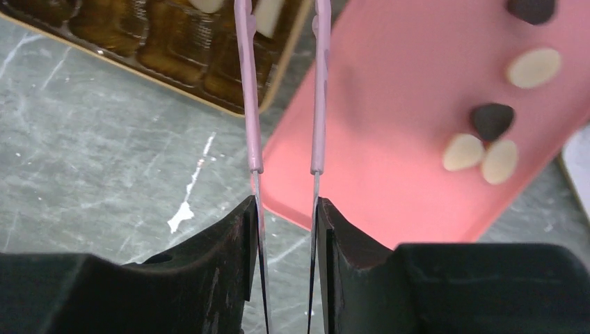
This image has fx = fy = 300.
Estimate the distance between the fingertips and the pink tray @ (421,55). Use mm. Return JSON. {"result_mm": 175}
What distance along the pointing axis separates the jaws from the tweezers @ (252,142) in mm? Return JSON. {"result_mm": 12}
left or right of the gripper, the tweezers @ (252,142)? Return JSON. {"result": "left"}
